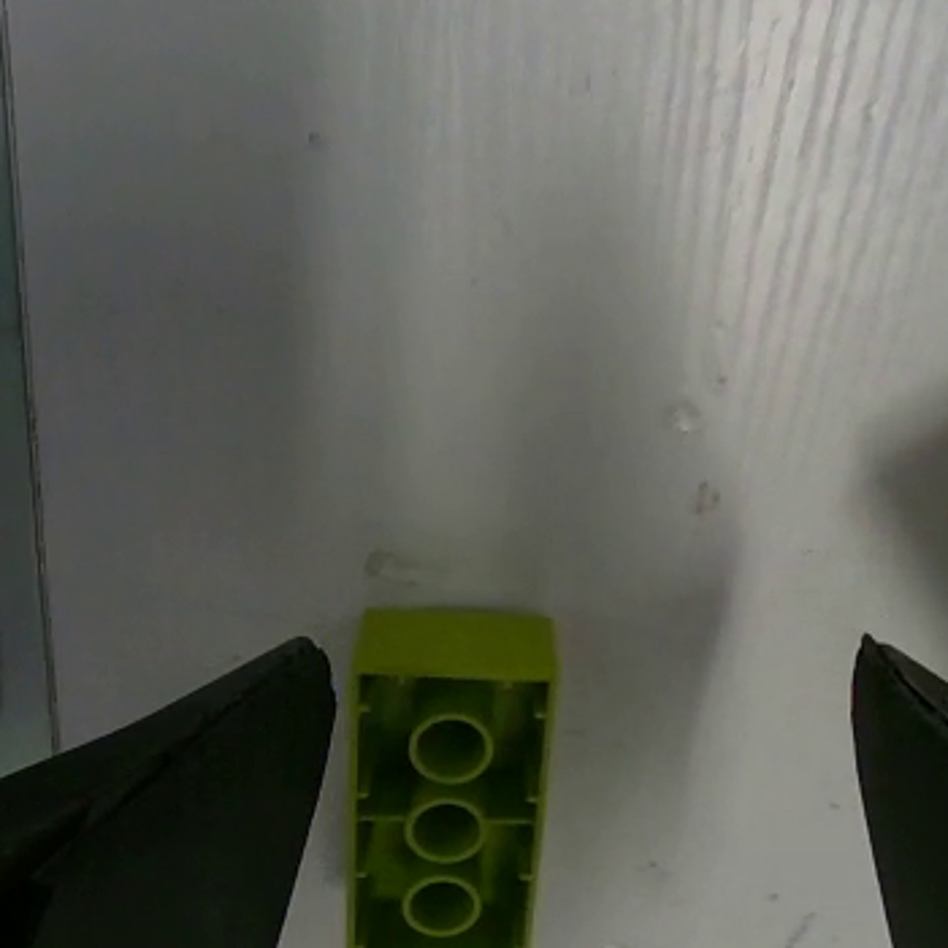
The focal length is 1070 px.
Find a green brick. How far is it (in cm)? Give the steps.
Position in the image: (450, 705)
Endpoints: (348, 796), (543, 796)
Span in pixels = 543 - 348 = 195 px
True span ≈ 3.1 cm
Distance = focal length × true span / span in pixels = 1070 × 3.1 / 195 = 17.0 cm
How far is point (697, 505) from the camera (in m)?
0.18
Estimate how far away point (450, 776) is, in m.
0.17
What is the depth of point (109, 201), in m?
0.15
